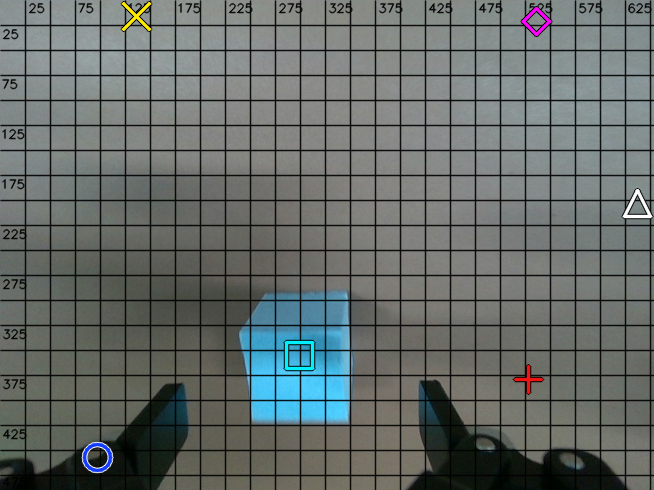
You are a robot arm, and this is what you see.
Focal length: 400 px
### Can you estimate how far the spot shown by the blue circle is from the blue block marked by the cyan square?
Roughly 121 mm

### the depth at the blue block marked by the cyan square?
Roughly 214 mm

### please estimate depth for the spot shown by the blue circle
Roughly 101 mm

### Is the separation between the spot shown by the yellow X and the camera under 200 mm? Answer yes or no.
No

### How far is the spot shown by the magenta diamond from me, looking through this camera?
Roughly 223 mm

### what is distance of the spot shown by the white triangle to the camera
Roughly 241 mm

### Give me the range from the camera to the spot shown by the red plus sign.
Roughly 276 mm

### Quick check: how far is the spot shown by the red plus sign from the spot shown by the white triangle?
Roughly 134 mm

